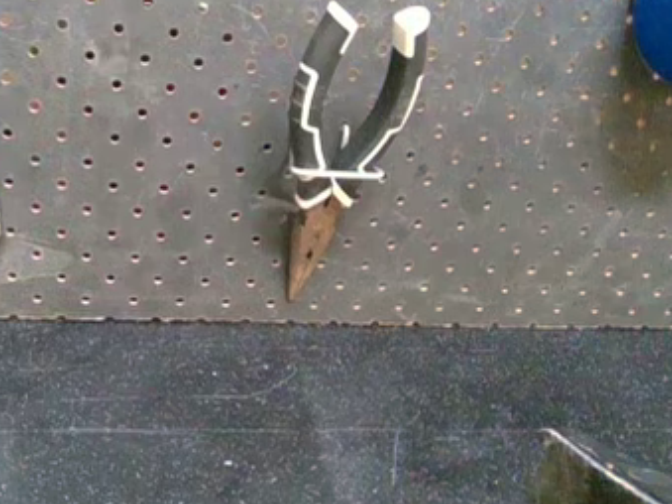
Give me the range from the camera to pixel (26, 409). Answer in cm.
About 28.3 cm
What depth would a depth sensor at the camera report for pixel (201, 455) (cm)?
About 28.7 cm
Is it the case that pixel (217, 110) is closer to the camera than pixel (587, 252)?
Yep
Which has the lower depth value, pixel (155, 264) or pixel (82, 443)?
Pixel (82, 443)
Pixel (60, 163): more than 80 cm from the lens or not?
Nope
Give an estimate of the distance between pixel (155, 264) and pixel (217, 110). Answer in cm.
About 9.3 cm
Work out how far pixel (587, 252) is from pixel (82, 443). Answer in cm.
About 31.1 cm
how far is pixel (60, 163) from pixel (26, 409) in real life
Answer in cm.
About 12.4 cm
